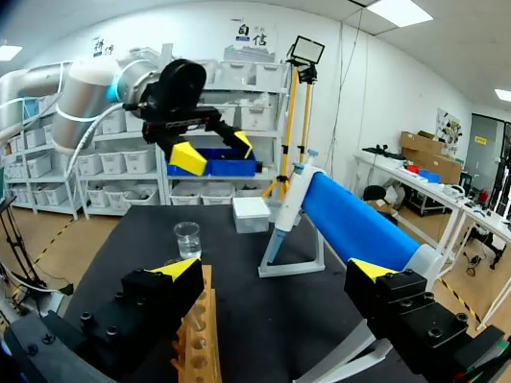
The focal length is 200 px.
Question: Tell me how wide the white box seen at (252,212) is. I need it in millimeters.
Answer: 110 millimeters.

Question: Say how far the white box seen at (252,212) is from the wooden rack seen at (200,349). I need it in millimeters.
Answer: 450 millimeters.

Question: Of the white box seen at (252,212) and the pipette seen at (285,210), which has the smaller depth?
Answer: The pipette.

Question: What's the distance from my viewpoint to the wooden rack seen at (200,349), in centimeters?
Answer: 18.6 centimeters.

